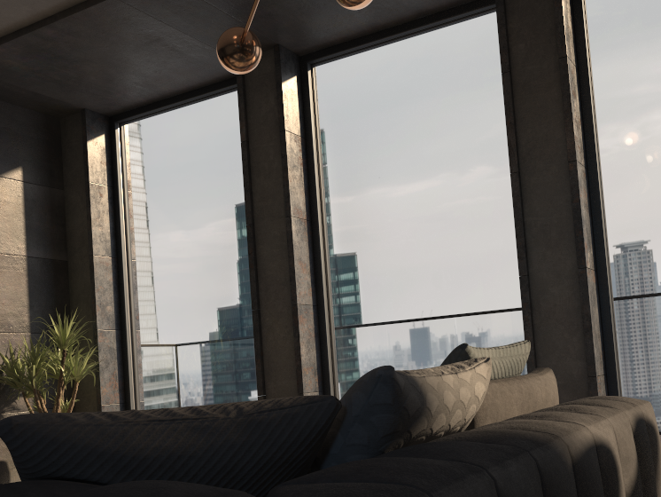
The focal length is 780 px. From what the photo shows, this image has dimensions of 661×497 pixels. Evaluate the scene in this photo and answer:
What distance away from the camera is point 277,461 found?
122cm

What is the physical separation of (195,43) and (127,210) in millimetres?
1739

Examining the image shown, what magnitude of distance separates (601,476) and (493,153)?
11.7ft

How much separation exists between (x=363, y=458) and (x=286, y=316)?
4.09m

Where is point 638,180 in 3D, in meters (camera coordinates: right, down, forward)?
(1.76, -0.38, 4.54)

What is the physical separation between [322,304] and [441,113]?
1.52m

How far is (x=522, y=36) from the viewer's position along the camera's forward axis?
4705 millimetres

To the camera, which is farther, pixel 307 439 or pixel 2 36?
pixel 2 36

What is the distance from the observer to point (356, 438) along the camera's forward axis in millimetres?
1272

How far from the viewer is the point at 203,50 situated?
5575mm

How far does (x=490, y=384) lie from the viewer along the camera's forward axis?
195 centimetres

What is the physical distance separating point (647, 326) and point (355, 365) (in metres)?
1.90

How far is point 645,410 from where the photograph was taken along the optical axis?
2.22m

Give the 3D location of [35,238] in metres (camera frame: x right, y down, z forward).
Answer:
(-2.35, -0.08, 6.27)

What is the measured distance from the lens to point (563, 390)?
14.3ft

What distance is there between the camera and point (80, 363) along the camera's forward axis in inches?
220

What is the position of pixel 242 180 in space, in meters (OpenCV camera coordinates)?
(-0.67, -0.51, 5.99)

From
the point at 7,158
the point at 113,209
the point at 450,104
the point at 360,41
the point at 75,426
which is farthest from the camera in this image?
the point at 113,209

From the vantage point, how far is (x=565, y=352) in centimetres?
437

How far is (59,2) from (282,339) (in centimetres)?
250

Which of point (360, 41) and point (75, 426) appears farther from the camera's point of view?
point (360, 41)

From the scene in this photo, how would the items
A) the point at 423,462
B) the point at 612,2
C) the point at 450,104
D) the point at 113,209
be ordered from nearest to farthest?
the point at 423,462
the point at 612,2
the point at 450,104
the point at 113,209

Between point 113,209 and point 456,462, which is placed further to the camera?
point 113,209
